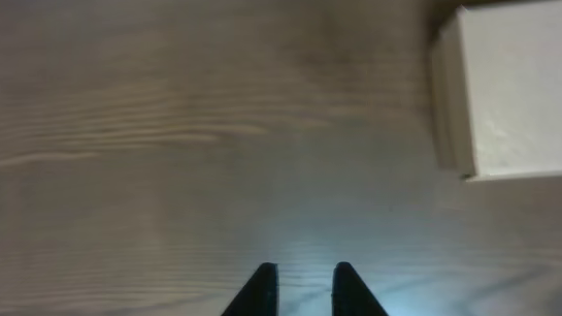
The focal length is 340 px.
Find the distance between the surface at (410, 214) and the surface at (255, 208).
about 176 millimetres

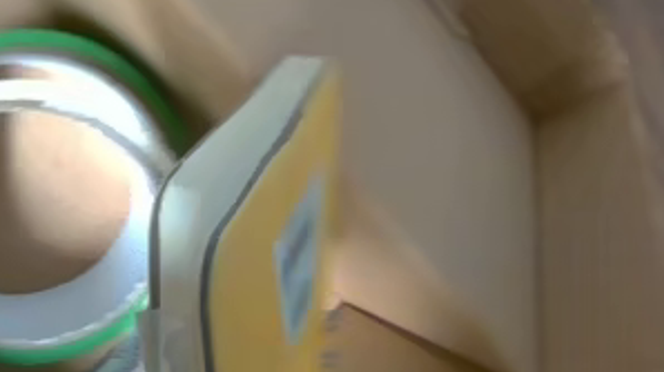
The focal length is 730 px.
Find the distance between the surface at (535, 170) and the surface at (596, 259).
about 56 millimetres

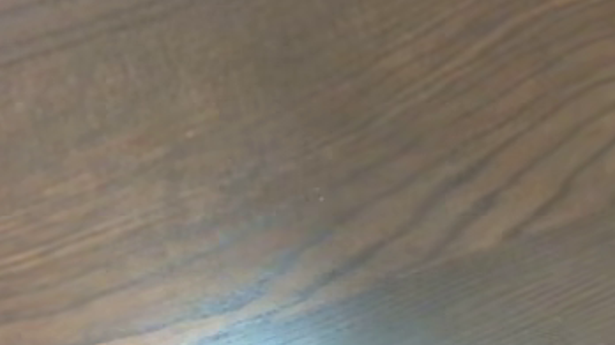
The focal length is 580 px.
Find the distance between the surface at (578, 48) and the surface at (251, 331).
about 252 millimetres

